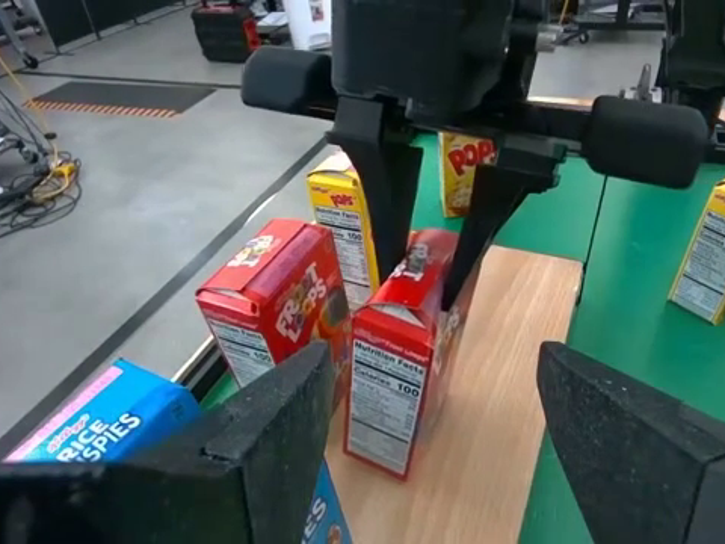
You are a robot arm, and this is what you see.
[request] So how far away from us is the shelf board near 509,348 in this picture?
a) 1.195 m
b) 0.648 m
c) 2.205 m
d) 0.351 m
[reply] d)
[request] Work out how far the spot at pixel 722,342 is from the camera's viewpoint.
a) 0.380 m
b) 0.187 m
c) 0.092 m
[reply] a)
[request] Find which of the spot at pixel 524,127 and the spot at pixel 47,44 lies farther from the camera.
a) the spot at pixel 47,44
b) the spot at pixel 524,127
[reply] a)
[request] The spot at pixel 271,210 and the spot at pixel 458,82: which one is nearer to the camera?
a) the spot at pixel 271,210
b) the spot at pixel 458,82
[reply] b)
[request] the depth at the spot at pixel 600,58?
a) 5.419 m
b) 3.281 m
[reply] b)
